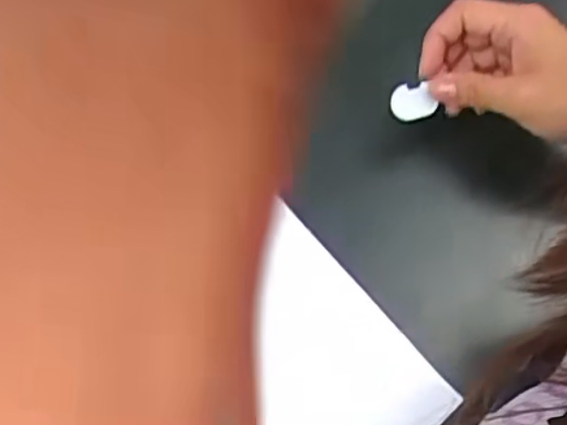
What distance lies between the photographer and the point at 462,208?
51.2cm

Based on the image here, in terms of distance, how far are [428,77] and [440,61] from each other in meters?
0.011

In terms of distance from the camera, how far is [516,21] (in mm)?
408

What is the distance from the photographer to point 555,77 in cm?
40.2

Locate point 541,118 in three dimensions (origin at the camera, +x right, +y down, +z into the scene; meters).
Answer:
(0.146, -0.053, 0.413)

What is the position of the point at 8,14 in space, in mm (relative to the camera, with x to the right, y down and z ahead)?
(-206, -147, 618)

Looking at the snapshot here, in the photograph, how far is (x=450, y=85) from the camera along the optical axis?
0.439 metres

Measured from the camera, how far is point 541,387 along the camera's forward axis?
302 millimetres

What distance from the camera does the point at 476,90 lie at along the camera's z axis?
1.412 feet

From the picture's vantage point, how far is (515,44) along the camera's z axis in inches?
16.34

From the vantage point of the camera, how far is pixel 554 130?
41.6 centimetres

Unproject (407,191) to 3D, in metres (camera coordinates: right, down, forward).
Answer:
(0.085, -0.014, 0.504)

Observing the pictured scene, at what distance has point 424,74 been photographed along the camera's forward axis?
17.74 inches
